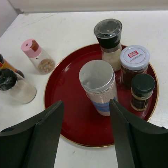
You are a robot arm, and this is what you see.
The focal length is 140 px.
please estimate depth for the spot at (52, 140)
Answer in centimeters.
10.8
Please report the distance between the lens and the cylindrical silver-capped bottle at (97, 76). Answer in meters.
0.220
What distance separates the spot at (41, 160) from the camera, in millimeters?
85
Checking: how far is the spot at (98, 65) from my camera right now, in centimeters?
23.0
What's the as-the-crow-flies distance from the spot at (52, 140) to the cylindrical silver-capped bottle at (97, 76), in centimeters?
13.3
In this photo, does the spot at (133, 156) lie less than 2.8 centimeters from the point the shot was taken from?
Nope.
